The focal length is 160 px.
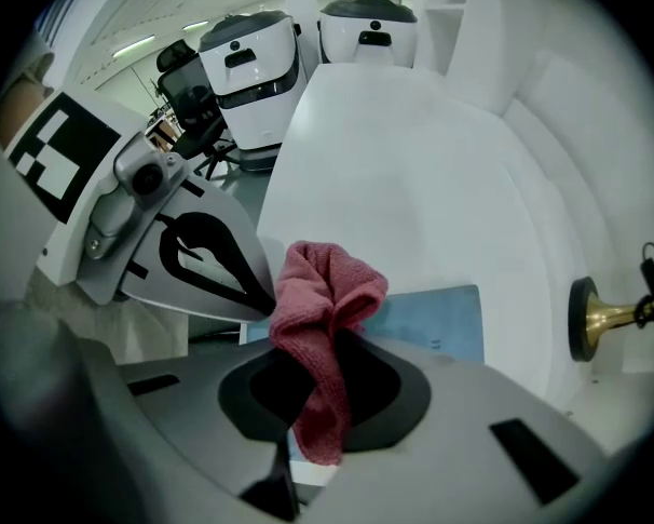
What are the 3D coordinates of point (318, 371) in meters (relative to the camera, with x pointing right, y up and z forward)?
(-0.004, -0.057, 0.076)

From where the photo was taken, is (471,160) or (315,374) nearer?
(315,374)

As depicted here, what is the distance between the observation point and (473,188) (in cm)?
16.2

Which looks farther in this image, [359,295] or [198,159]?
[198,159]

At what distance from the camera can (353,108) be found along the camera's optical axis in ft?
0.751

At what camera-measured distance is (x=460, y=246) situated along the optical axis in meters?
0.145

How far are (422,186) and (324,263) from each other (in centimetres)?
15.7

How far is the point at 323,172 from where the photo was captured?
18.6cm

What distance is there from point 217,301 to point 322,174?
0.175 meters

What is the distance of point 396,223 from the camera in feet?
0.522

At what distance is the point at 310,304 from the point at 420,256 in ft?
0.395

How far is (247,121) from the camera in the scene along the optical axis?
0.793 meters

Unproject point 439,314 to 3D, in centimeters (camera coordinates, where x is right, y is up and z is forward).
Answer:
(9.9, -4.8, 12.4)

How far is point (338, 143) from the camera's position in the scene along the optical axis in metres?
0.200

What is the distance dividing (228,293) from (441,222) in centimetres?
21.3

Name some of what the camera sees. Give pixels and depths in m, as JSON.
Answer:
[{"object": "notebook", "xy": [434, 321], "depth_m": 0.124}, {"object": "cloth", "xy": [328, 306], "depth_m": 0.095}]

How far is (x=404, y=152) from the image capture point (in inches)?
7.34
